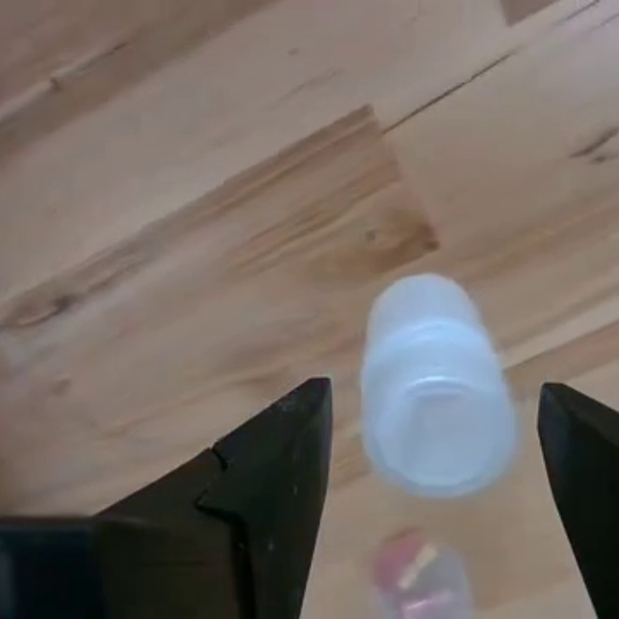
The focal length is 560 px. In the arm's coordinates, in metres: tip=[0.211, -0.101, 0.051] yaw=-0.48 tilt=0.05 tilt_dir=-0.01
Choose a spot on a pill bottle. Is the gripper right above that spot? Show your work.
Pill bottle: at (434, 392)
Going straight down, the gripper lands at: (443, 407)
Gap right in the image ≈ -0.002 m
Gap up in the image ≈ 0.004 m
Image right, in the arm's axes = (cos(yaw), sin(yaw)) = (cos(-0.48), sin(-0.48)) = (0.887, -0.462)
Image up, in the arm's axes = (-sin(yaw), cos(yaw)) = (0.462, 0.887)
Move = gap right × image right + gap up × image up = -0.002 × (0.887, -0.462) + 0.004 × (0.462, 0.887) = (0.000, 0.004) m
Target = tip + move = (0.211, -0.101) + (0.000, 0.004) = (0.211, -0.097) m
Length of the move = √(0.000² + 0.004²) = 0.004 m
Lined up (within 0.02 m)? 0.004 < 0.02, so yes
